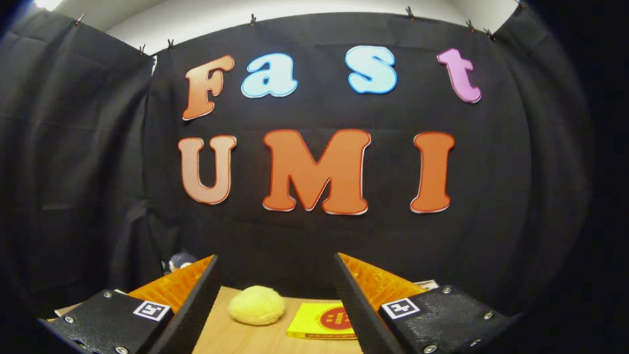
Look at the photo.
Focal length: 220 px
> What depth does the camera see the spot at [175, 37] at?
approximately 98.5 centimeters
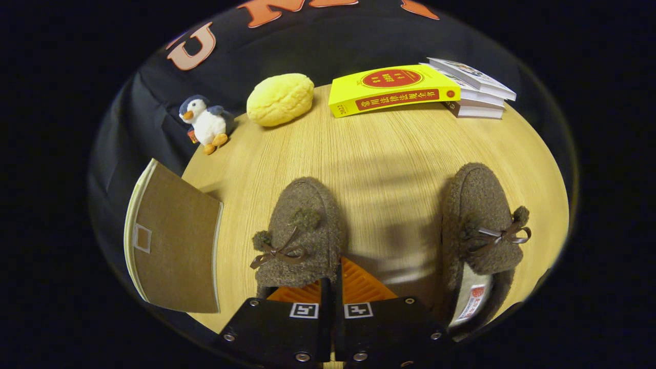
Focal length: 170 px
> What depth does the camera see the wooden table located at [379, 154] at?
approximately 23.6 centimeters
